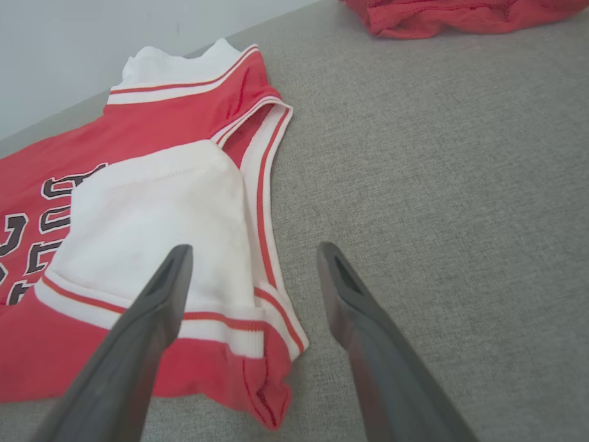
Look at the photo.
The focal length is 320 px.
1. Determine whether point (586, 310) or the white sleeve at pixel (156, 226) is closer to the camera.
Point (586, 310).
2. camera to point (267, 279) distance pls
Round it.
About 15 centimeters.
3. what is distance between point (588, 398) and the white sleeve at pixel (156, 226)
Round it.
About 18 centimeters.
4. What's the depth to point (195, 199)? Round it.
About 16 centimeters.
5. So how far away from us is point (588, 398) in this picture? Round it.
About 10 centimeters.
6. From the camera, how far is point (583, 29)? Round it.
About 21 centimeters.
